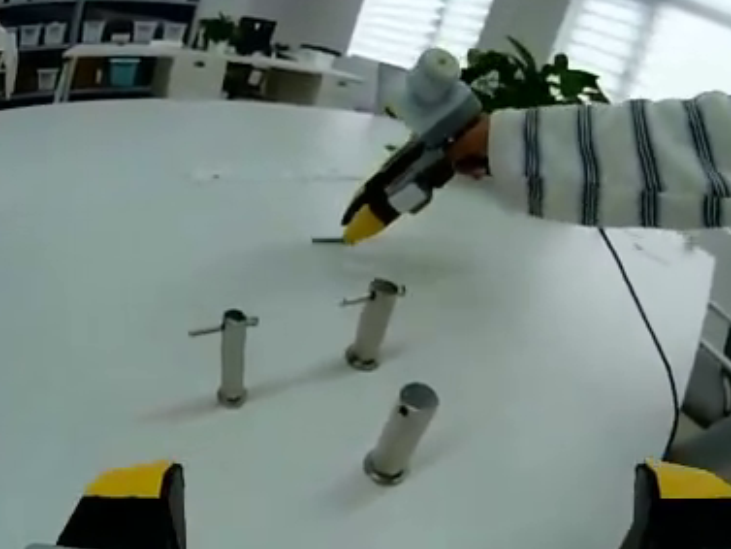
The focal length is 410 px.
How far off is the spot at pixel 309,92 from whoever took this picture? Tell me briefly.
Looks like 3.101 meters.

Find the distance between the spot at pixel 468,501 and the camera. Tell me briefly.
Roughly 0.209 meters from the viewpoint.

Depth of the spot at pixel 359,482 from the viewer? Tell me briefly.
Looks like 0.207 meters.

